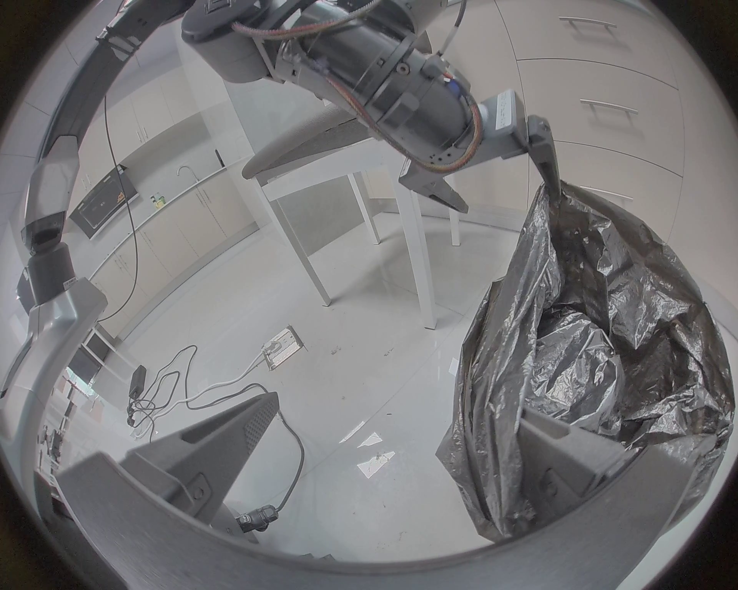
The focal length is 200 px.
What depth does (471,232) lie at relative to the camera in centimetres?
70.1

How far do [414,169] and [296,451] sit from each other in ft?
1.560

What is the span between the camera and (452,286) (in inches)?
20.65

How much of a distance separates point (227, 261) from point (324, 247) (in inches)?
45.13

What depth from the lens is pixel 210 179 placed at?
1478 millimetres

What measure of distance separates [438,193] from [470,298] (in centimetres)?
37.0

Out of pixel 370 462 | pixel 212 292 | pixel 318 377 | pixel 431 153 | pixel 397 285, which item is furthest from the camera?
pixel 212 292

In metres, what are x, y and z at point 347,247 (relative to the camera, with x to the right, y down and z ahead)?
(-0.099, -0.216, 0.898)

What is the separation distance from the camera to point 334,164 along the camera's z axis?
0.885 feet

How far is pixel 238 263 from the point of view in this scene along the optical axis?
51.50 inches

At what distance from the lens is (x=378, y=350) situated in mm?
444

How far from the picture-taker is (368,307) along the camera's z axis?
22.05 inches

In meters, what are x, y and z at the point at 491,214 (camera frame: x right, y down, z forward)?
(0.470, -0.310, 0.663)

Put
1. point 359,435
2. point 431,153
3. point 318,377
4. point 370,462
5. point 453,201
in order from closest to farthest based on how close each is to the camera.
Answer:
point 431,153, point 453,201, point 370,462, point 359,435, point 318,377

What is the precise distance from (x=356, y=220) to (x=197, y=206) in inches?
68.94

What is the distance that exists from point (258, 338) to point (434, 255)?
663 mm

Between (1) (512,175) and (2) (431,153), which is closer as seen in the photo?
(2) (431,153)

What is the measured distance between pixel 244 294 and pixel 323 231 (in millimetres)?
505

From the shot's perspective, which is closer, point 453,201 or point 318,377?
point 453,201

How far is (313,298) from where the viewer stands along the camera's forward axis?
2.220 feet

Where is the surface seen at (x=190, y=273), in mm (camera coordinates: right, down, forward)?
(-1891, -226, 1653)

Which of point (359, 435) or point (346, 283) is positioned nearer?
point (359, 435)

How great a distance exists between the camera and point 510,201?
52.4cm
